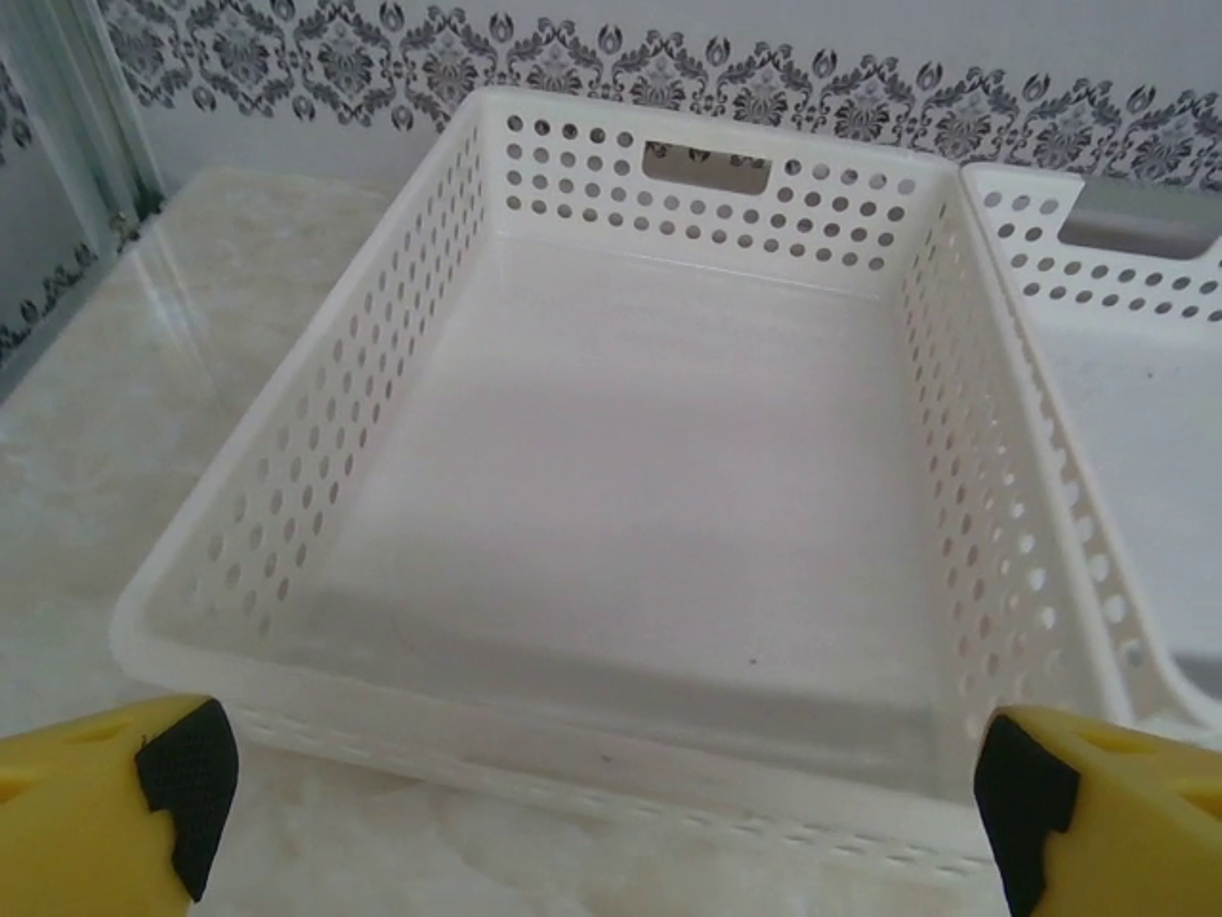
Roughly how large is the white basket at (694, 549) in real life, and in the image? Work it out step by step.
True span ≈ 25.1 cm
Opposite edges: (261, 395), (1064, 539)
Span in the image = √((1064 − 261)² + (539 − 395)²) = 816 px
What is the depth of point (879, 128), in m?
0.44
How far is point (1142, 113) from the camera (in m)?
0.42
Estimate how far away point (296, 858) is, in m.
0.22
